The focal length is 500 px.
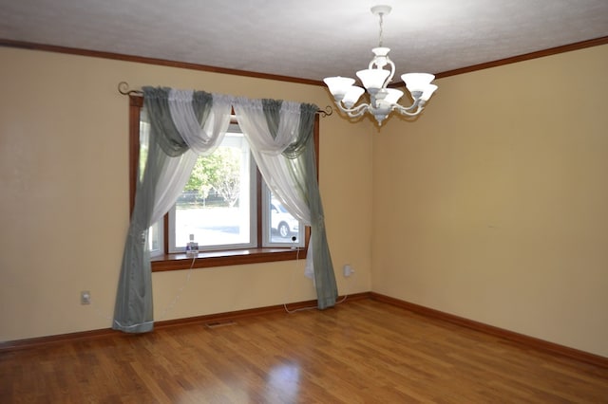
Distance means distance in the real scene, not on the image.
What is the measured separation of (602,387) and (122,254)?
3998mm

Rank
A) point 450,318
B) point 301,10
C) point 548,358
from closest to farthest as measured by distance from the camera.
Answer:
point 301,10
point 548,358
point 450,318

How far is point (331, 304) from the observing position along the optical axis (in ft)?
18.3

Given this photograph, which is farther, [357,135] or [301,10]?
[357,135]

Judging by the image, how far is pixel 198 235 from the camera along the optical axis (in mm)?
5336

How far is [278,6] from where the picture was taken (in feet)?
10.6

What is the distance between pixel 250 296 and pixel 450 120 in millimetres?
2763

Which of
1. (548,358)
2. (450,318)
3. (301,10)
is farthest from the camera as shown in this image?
(450,318)

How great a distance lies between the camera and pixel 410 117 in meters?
5.62

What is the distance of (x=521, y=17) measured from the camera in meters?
3.45

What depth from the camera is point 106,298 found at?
4527 millimetres

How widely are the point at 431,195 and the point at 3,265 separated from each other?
408cm

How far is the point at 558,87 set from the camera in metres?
4.23

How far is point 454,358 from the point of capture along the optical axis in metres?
4.09

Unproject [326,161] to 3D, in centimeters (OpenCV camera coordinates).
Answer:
(26, -46, 578)

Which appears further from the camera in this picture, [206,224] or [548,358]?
[206,224]

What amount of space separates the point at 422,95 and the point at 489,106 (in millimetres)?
2093

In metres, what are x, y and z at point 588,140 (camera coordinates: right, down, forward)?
(2.28, -0.49, 4.04)

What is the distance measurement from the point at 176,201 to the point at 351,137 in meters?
2.20

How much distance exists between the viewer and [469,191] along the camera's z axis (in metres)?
4.99

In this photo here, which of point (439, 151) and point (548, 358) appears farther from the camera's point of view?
point (439, 151)

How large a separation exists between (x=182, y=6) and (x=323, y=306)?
3.47m

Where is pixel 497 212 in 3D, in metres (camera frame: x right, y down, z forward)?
(1.81, 0.10, 4.72)
